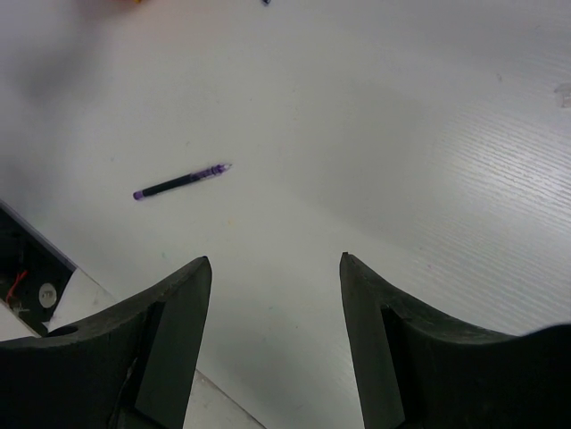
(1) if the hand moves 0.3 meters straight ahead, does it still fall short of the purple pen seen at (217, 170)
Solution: nope
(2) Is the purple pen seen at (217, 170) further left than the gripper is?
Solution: yep
